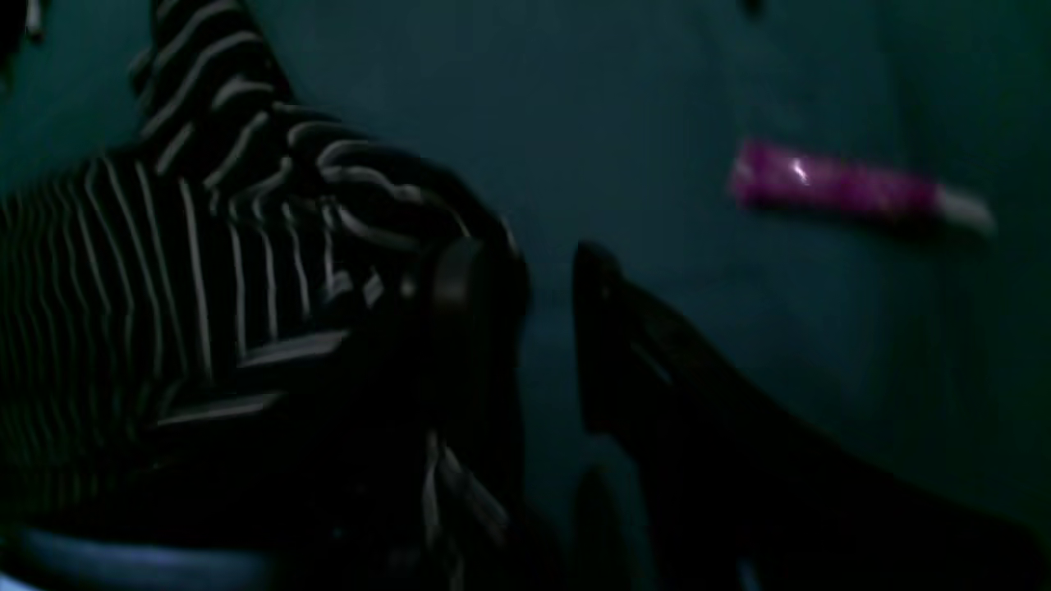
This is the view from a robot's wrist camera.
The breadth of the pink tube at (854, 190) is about 2cm.
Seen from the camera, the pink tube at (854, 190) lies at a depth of 18cm.
